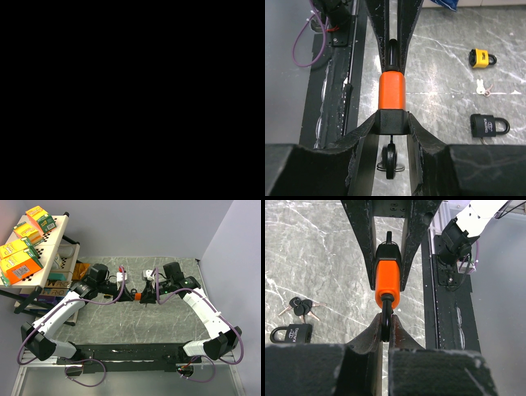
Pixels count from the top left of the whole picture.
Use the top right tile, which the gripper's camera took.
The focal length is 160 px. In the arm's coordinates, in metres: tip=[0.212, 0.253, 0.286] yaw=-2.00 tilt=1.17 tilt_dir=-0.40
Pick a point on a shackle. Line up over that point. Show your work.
Shackle: pixel (393, 51)
Going straight down, the gripper lands at: (392, 116)
Error right in the image ≈ 0.004 m
Error up in the image ≈ 0.044 m
Image right, in the arm's axes = (cos(yaw), sin(yaw)) = (cos(-2.00), sin(-2.00)) = (-0.416, -0.909)
Image up, in the arm's axes = (-sin(yaw), cos(yaw)) = (0.909, -0.416)
Move = error right × image right + error up × image up = 0.004 × (-0.416, -0.909) + 0.044 × (0.909, -0.416) = (0.038, -0.022) m
New position = tip + move = (0.212, 0.253) + (0.038, -0.022) = (0.250, 0.231) m
Distance to move = √(0.038² + (-0.022)²) = 0.044 m
Lined up to begin with (within 0.02 m)? 0.044 ≥ 0.02, so no
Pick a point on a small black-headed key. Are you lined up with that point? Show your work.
Small black-headed key: pixel (389, 157)
Going straight down, the gripper lands at: (392, 116)
Error right in the image ≈ 0.004 m
Error up in the image ≈ -0.032 m
Image right, in the arm's axes = (cos(yaw), sin(yaw)) = (cos(-2.00), sin(-2.00)) = (-0.416, -0.909)
Image up, in the arm's axes = (-sin(yaw), cos(yaw)) = (0.909, -0.416)
Move = error right × image right + error up × image up = 0.004 × (-0.416, -0.909) + (-0.032) × (0.909, -0.416) = (-0.031, 0.010) m
New position = tip + move = (0.212, 0.253) + (-0.031, 0.010) = (0.181, 0.263) m
Distance to move = √((-0.031)² + 0.010²) = 0.033 m
Lined up (within 0.02 m)? 0.033 ≥ 0.02, so no
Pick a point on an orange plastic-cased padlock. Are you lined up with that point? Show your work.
Orange plastic-cased padlock: pixel (392, 92)
Going straight down, the gripper lands at: (392, 116)
Error right in the image ≈ 0.005 m
Error up in the image ≈ 0.010 m
Image right, in the arm's axes = (cos(yaw), sin(yaw)) = (cos(-2.00), sin(-2.00)) = (-0.416, -0.909)
Image up, in the arm's axes = (-sin(yaw), cos(yaw)) = (0.909, -0.416)
Move = error right × image right + error up × image up = 0.005 × (-0.416, -0.909) + 0.010 × (0.909, -0.416) = (0.007, -0.009) m
New position = tip + move = (0.212, 0.253) + (0.007, -0.009) = (0.219, 0.244) m
Distance to move = √(0.007² + (-0.009)²) = 0.011 m
Lined up (within 0.02 m)? 0.011 < 0.02, so yes
